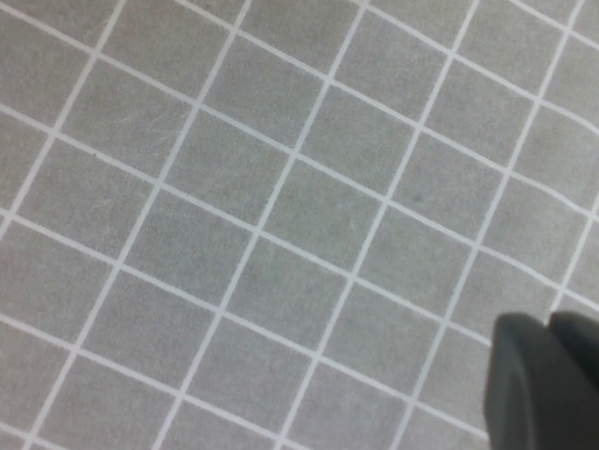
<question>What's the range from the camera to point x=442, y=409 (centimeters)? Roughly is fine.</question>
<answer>33 cm.</answer>
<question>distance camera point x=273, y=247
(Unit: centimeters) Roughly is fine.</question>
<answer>32 cm.</answer>
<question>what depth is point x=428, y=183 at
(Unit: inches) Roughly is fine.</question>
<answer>13 in.</answer>
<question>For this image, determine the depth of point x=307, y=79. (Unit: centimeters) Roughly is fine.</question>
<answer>33 cm.</answer>
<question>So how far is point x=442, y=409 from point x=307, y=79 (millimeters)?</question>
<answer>165 mm.</answer>
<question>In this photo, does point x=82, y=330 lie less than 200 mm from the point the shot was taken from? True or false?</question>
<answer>False.</answer>
